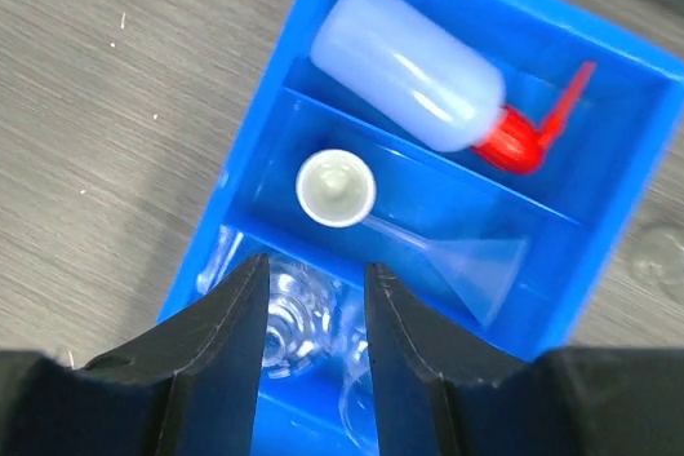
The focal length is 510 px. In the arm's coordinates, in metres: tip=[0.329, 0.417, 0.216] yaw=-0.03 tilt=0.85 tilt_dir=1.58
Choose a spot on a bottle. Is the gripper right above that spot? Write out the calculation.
Bottle: at (675, 260)
Where the gripper would land: (331, 229)
Offset right in the picture: about 0.223 m
Offset up in the picture: about -0.016 m
Picture right, in the arm's axes = (cos(yaw), sin(yaw)) = (cos(-0.03), sin(-0.03)) = (1.000, -0.030)
Picture up, in the arm's axes = (-sin(yaw), cos(yaw)) = (0.030, 1.000)
Move = offset right * picture right + offset up * picture up = 0.223 * (1.000, -0.030) + (-0.016) * (0.030, 1.000) = (0.223, -0.023) m
Target = tip + move = (0.329, 0.417) + (0.223, -0.023) = (0.552, 0.394) m
Length of the move = sqrt(0.223^2 + (-0.023)^2) = 0.224 m
Lined up (within 0.02 m)? 0.224 >= 0.02, so no
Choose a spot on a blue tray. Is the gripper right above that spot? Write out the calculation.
Blue tray: at (572, 206)
Where the gripper would land: (331, 229)
Offset right in the picture: about 0.139 m
Offset up in the picture: about 0.018 m
Picture right, in the arm's axes = (cos(yaw), sin(yaw)) = (cos(-0.03), sin(-0.03)) = (1.000, -0.030)
Picture up, in the arm's axes = (-sin(yaw), cos(yaw)) = (0.030, 1.000)
Move = offset right * picture right + offset up * picture up = 0.139 * (1.000, -0.030) + 0.018 * (0.030, 1.000) = (0.140, 0.014) m
Target = tip + move = (0.329, 0.417) + (0.140, 0.014) = (0.469, 0.431) m
Length of the move = sqrt(0.140^2 + 0.014^2) = 0.141 m
Lined up (within 0.02 m)? 0.141 >= 0.02, so no
